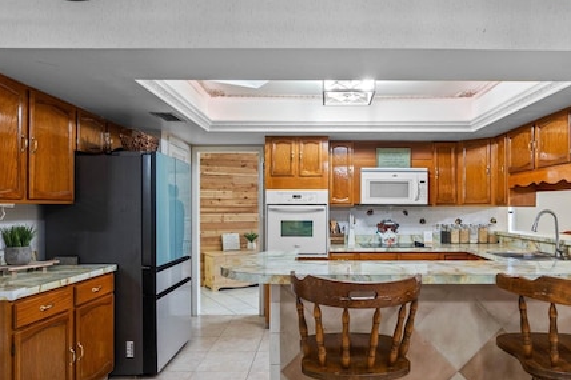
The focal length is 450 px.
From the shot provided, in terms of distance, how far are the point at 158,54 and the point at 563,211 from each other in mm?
6776

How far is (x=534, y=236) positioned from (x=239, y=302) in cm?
376

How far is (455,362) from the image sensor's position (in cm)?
202

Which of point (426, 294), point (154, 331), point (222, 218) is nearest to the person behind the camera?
point (426, 294)

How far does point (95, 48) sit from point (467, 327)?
7.09 ft

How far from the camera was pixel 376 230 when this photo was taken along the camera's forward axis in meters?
5.11

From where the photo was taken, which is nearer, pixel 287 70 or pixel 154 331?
pixel 287 70

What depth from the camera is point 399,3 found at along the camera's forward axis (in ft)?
6.72

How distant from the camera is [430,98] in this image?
4334 mm

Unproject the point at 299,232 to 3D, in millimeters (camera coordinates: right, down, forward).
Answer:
(153, 446, 4607)

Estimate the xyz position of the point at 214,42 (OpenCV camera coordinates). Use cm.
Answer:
(-32, -67, 209)

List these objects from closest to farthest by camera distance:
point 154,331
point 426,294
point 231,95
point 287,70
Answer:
point 426,294, point 287,70, point 154,331, point 231,95

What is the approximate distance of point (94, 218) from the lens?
3397 mm

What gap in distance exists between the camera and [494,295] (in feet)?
6.57

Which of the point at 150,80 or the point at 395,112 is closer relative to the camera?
the point at 150,80

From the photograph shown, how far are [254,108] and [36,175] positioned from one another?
208 cm

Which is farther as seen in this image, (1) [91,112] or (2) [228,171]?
(2) [228,171]

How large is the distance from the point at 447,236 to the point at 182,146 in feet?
10.1

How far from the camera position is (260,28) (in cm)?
208

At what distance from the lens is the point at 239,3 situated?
2087mm

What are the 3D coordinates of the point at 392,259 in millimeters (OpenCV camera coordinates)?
(1093, 705, 4428)

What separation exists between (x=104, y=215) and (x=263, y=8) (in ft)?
6.78

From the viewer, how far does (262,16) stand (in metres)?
2.08
